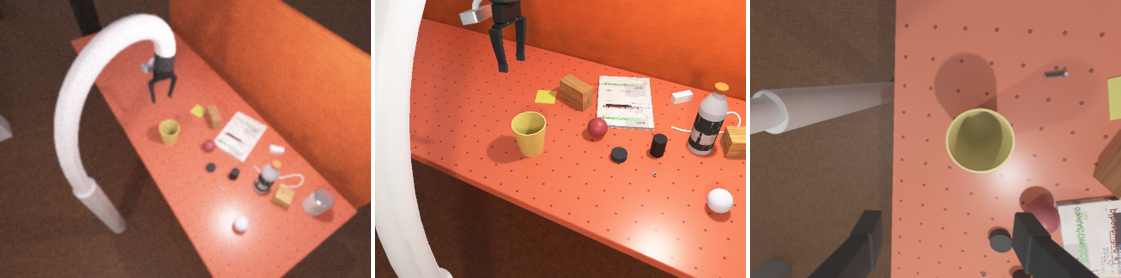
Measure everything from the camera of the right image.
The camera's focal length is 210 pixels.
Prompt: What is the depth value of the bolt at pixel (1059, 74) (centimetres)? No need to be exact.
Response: 31 centimetres from the camera.

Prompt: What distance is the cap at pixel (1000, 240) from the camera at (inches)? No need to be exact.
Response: I'd say 16 inches.

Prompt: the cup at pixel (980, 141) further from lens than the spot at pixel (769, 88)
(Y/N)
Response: N

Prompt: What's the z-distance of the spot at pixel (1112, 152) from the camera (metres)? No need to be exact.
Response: Close to 0.33 metres.

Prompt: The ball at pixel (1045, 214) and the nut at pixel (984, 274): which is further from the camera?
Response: It's the nut.

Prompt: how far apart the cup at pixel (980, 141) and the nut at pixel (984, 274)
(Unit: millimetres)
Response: Approximately 301 millimetres.

